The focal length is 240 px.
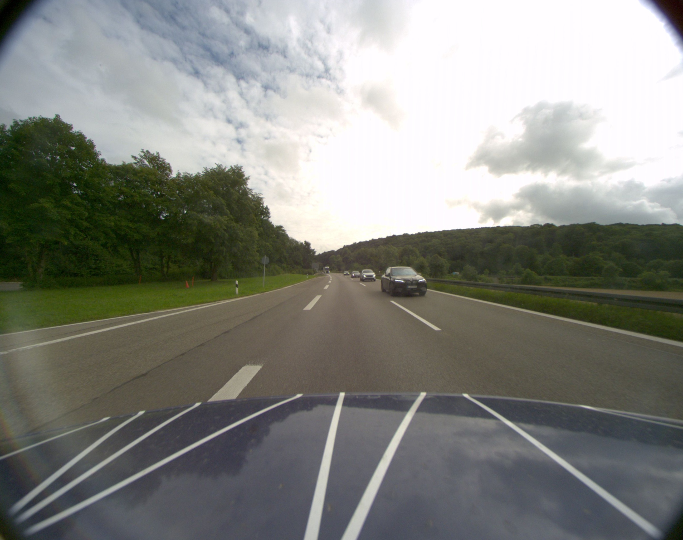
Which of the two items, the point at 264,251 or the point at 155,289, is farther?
the point at 264,251

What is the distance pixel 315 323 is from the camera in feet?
25.5

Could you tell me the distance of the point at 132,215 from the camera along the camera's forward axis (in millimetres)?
25372

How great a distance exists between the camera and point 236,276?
42181mm

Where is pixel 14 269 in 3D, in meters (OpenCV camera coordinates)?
(-41.18, -0.39, 30.09)

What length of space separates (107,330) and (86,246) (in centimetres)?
4618

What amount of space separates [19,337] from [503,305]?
1605cm

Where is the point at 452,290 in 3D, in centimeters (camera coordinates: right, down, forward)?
(664, 110, 1450)

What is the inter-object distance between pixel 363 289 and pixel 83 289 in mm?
24887

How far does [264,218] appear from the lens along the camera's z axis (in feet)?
162

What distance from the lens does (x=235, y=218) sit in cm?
2922

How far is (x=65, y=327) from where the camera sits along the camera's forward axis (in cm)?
779

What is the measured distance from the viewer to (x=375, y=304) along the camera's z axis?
1152 centimetres

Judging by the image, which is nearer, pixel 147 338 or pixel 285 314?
pixel 147 338

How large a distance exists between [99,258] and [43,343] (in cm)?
4658

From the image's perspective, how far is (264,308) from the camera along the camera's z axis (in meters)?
11.0

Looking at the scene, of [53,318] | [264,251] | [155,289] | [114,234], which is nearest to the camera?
[53,318]

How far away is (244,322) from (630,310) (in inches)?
421

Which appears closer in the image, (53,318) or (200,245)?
(53,318)

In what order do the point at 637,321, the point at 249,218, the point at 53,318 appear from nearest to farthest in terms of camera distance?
the point at 637,321
the point at 53,318
the point at 249,218

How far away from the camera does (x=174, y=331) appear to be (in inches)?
279

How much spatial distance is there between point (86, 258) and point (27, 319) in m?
40.6

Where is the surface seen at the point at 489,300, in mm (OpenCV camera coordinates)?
(6589, 1263, 10786)
